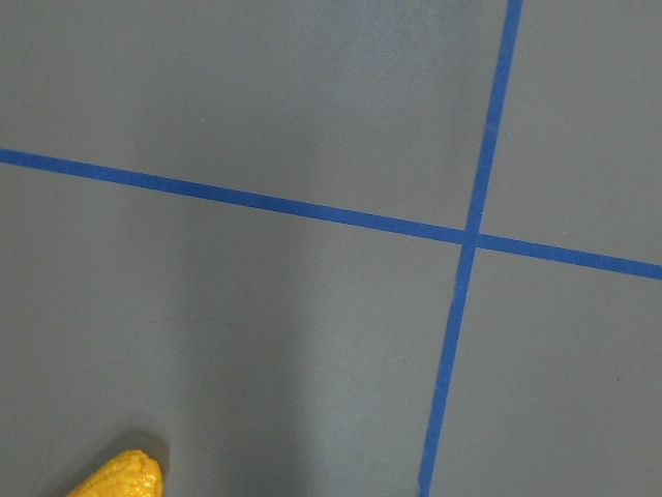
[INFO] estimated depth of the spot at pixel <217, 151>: 34.0 centimeters
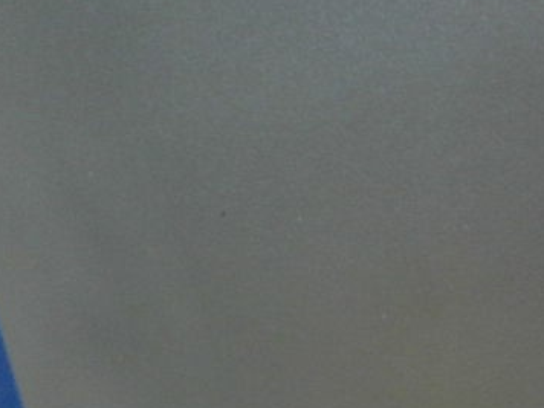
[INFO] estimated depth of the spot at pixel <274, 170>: 18.1 centimeters
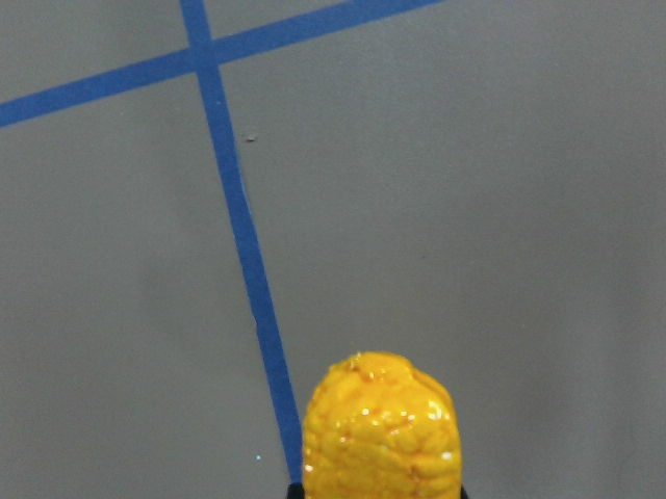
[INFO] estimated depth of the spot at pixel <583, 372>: 19.3 centimeters
